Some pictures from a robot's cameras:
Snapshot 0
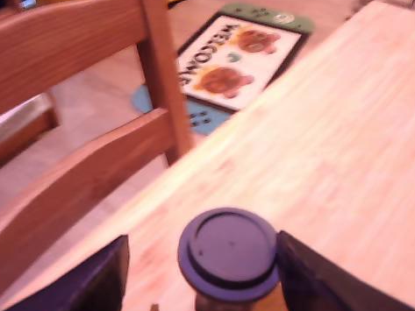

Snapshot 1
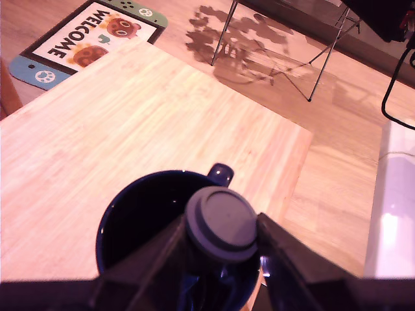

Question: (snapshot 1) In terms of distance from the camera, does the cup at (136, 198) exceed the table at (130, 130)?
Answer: No

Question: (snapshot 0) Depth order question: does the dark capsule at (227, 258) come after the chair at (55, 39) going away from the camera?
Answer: No

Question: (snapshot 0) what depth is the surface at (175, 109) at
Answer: Roughly 17.2 inches.

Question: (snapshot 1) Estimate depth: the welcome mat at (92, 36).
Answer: Depth: 57.4 inches.

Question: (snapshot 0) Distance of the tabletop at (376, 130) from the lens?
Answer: The tabletop at (376, 130) sits about 9.2 inches away.

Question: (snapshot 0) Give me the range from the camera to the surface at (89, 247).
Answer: It's roughly 7.1 inches from the lens.

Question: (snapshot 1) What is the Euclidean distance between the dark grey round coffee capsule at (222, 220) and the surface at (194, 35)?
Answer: Looks like 70.8 inches.

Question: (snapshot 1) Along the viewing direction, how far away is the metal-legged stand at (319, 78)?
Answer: Maybe 68.0 inches.

